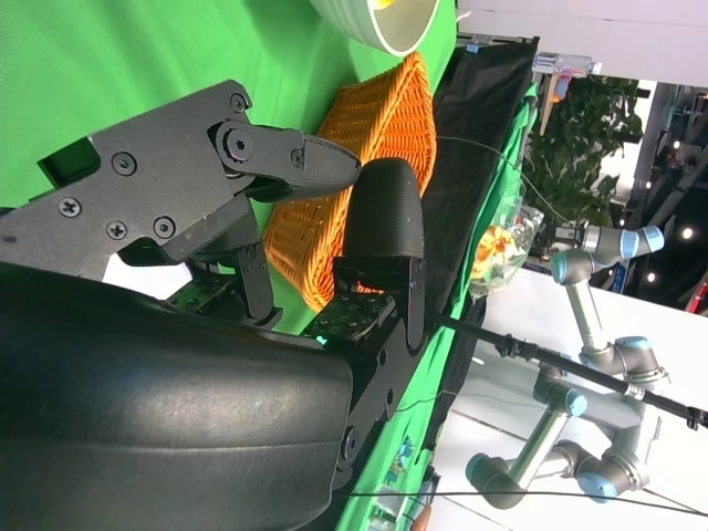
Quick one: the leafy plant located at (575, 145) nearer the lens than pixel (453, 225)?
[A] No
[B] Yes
A
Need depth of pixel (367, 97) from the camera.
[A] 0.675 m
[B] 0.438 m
B
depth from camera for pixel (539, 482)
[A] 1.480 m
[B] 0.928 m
A
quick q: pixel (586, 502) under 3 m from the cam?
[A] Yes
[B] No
A
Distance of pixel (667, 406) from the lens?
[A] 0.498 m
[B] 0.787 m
B
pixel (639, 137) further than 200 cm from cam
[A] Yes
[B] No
A
